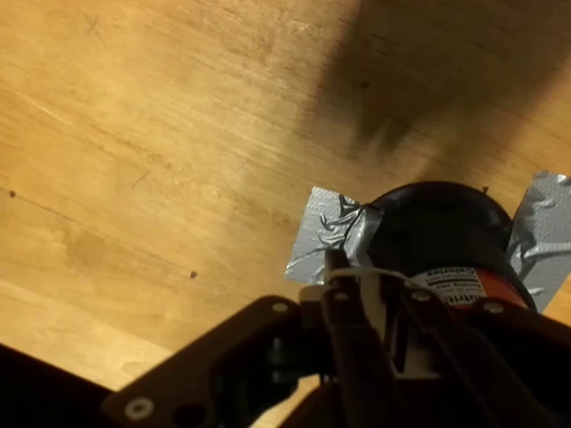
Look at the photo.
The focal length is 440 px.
distance from camera to the surface at x=40, y=79?
=> I'd say 25.5 centimetres.
Tell me how far into the scene the surface at x=331, y=195 sits, measured from the camera.
=> 26.6 centimetres, roughly.
What's the camera depth reading for the surface at x=559, y=125?
=> Close to 23.8 centimetres.
What's the camera's distance to the surface at x=28, y=329?
=> Maybe 34.6 centimetres.
Say whether the surface at x=222, y=59 sits closer to the lens than the surface at x=332, y=273 does.
=> No.
Distance of the surface at x=182, y=293 from the lens?
=> That's 31.4 centimetres.
